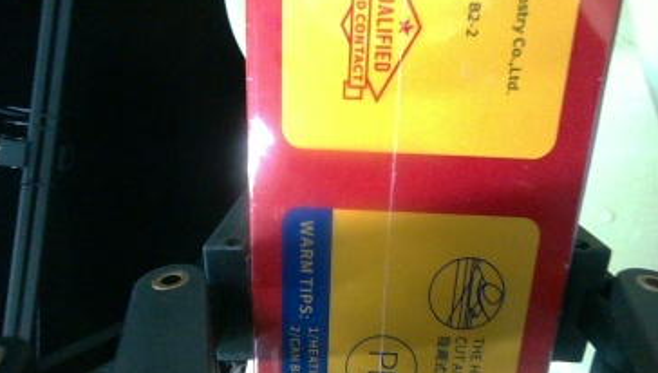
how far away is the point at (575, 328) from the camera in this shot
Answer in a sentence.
In this image, the depth of the point at (575, 328) is roughly 7.3 cm.
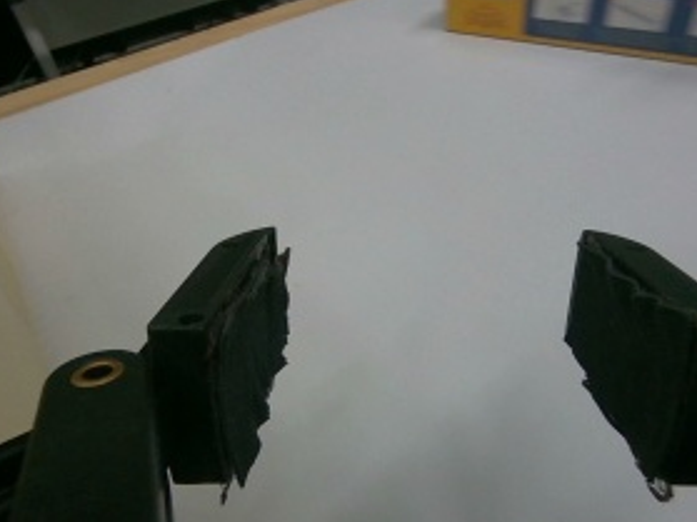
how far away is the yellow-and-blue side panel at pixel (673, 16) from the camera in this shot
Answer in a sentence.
In this image, the depth of the yellow-and-blue side panel at pixel (673, 16) is roughly 35.4 cm.
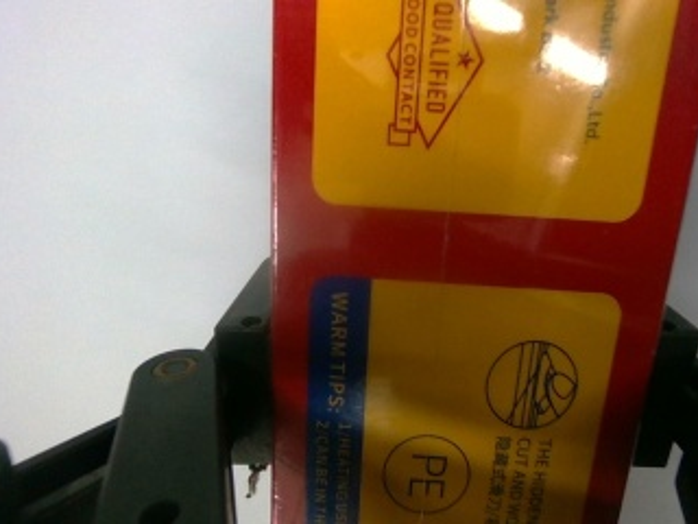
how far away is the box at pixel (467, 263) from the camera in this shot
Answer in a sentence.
In this image, the depth of the box at pixel (467, 263) is roughly 6.2 cm.
